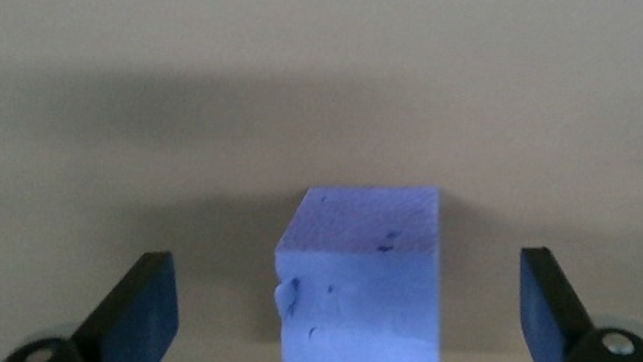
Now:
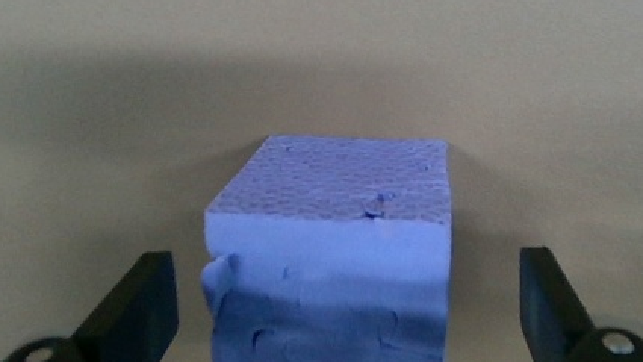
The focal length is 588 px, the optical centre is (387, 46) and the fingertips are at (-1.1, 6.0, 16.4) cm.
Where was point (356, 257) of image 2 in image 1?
[375, 277]
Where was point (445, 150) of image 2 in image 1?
[437, 195]
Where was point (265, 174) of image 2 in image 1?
[310, 220]
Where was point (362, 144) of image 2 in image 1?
[376, 193]
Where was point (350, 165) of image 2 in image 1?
[368, 211]
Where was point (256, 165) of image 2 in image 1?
[303, 213]
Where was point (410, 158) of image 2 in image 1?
[411, 203]
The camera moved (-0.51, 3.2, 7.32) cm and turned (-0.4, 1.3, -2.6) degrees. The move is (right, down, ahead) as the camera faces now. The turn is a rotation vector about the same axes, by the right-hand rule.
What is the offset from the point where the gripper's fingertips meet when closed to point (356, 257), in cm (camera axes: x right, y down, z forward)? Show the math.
Same point in image 1: (375, 277)
Lens distortion: small, but the shift is too small to rely on once the turn is undone
Depth: about 12.7 cm
Right of the camera = (x - centre x) * depth / focal length = (356 - 387) * 12.7 / 588 = -0.7 cm
Down from the camera = (y - centre y) * depth / focal length = (257 - 46) * 12.7 / 588 = 4.6 cm
From the fingertips = (right, down, depth) - fingertips = (-0.7, 4.6, 12.7) - (-1.1, 6.0, 16.4) = (0.4, -1.4, -3.7) cm
If I closed now, would that point be between the fingertips? maybe
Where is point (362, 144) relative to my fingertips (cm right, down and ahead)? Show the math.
Same point in image 1: (376, 193)
Lens distortion: small
Without the rotation = (376, 193) rotated by (0.4, -1.3, 2.6) degrees = (356, 188)
Parallax in y = 188 - 144 = 44 px
Pixels from centre = 188 - 46 = 142 px
Depth = (focal length * move down - pixels from centre * move ahead) / parallax = (588 * 3.2 - 142 * 7.32) / 44 = (1881.6 - 1039.44) / 44 = 842.16 / 44 = 19.1 cm
Right of the camera = (x - centre x) * depth / focal length = (362 - 387) * 19.1 / 588 = -0.8 cm
Down from the camera = (y - centre y) * depth / focal length = (144 - 46) * 19.1 / 588 = 3.2 cm
From the fingertips = (right, down, depth) - fingertips = (-0.8, 3.2, 19.1) - (-1.1, 6.0, 16.4) = (0.3, -2.8, 2.7) cm
If I closed now, would that point be between the fingertips? no
